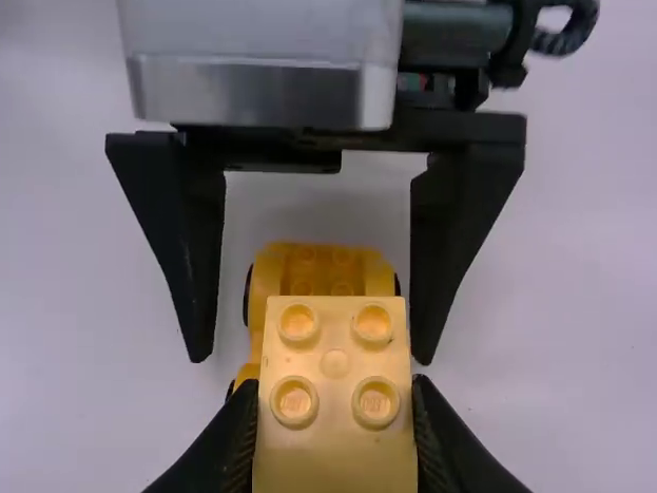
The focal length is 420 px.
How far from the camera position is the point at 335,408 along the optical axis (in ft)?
0.273

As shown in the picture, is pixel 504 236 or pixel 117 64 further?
pixel 117 64

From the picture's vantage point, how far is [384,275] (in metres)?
0.155

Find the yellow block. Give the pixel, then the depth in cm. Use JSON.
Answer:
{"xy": [335, 356], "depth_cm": 8.9}

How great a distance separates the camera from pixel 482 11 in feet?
0.347

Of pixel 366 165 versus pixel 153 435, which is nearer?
pixel 153 435

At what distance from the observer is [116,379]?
16.8 centimetres

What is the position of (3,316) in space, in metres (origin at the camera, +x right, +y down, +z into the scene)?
(-0.142, 0.030, 0.179)

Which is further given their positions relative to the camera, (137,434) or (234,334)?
(234,334)

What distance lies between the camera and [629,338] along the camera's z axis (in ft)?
0.606

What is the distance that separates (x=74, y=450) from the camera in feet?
0.504

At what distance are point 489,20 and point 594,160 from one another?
0.178 meters

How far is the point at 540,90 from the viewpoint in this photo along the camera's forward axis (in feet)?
0.895

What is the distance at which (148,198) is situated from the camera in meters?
0.124

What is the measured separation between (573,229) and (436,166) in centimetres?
11.6

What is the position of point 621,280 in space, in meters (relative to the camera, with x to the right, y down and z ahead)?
(0.144, 0.017, 0.200)

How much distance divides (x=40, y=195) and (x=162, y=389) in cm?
12.6

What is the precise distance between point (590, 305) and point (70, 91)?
315 millimetres
